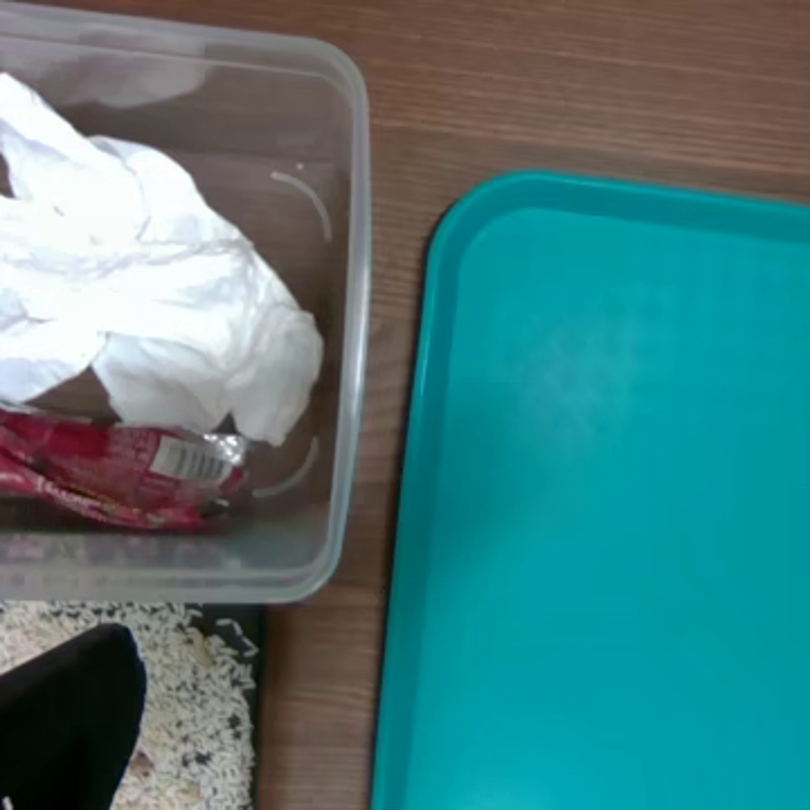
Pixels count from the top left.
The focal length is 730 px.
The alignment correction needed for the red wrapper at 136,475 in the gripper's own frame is 151 mm left and 89 mm down.
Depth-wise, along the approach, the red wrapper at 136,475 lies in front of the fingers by 192 mm.
